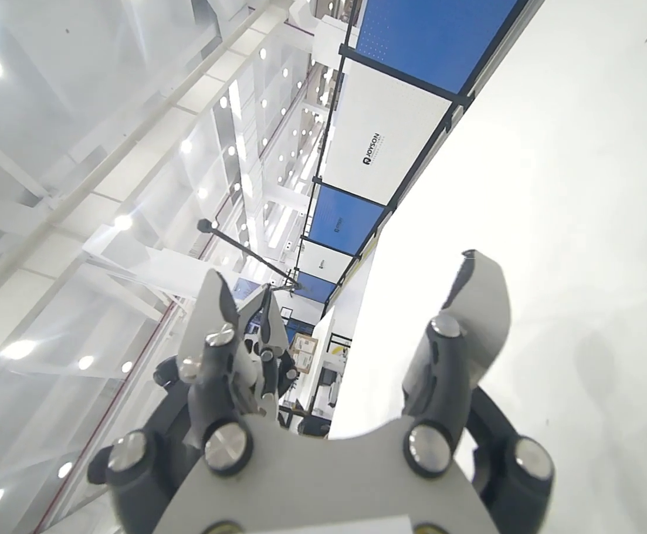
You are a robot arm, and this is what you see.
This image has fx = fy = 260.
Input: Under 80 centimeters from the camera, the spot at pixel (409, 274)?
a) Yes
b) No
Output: a
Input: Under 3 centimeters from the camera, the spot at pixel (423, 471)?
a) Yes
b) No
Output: b
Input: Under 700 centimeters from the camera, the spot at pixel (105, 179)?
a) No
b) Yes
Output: b
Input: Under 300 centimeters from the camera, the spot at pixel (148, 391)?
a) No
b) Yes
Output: a
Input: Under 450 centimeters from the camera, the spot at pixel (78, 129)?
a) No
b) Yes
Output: b
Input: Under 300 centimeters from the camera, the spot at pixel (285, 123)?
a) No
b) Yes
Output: a
